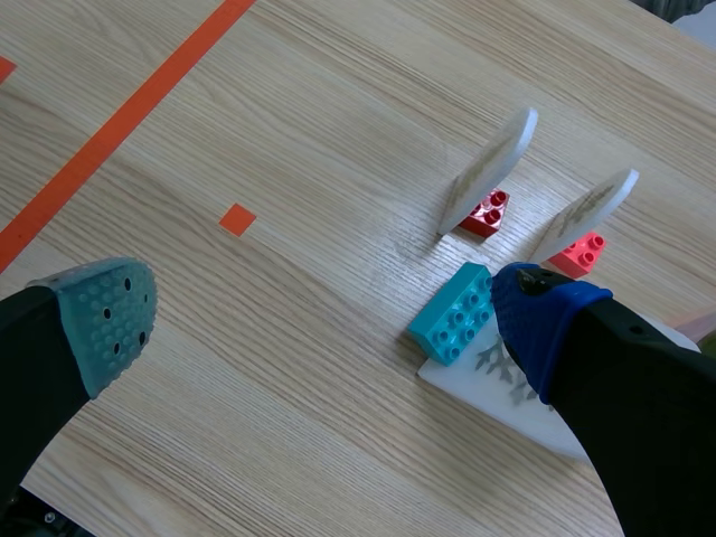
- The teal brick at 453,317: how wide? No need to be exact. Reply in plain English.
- About 4 cm, judging by the image.
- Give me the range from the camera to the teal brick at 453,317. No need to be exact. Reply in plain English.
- Estimated at 28 cm.
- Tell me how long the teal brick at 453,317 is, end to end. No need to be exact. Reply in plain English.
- Roughly 7 cm at its longest.
